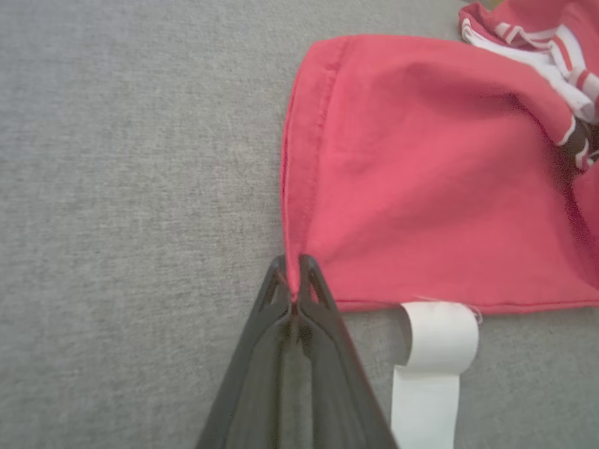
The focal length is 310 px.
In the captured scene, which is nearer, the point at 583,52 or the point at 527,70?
the point at 527,70

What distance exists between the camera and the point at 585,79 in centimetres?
16.4

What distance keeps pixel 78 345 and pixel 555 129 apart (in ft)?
0.719

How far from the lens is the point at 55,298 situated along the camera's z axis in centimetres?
8.4

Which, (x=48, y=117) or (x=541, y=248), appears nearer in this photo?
(x=48, y=117)

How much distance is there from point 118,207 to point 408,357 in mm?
113

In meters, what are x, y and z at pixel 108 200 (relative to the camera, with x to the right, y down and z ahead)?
(-0.064, -0.008, 0.101)

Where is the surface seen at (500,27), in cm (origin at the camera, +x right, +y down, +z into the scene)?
(15.5, -15.3, 23.8)

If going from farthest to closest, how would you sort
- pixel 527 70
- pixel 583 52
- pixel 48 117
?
pixel 583 52, pixel 527 70, pixel 48 117

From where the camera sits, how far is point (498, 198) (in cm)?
14.4

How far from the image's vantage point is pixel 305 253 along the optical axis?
108mm

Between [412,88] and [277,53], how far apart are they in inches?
2.81

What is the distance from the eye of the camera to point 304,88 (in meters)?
0.141

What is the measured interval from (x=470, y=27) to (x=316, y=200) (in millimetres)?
220

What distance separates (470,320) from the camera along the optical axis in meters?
0.106

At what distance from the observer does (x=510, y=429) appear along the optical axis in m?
0.111

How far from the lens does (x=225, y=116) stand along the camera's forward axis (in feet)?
0.432

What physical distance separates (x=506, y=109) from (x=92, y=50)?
193 mm

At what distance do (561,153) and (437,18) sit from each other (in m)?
0.159

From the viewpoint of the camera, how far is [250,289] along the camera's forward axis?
0.332 ft

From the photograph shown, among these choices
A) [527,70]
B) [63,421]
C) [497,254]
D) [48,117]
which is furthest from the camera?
[527,70]

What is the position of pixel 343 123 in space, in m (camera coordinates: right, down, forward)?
(0.019, -0.044, 0.136)

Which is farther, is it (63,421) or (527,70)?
(527,70)
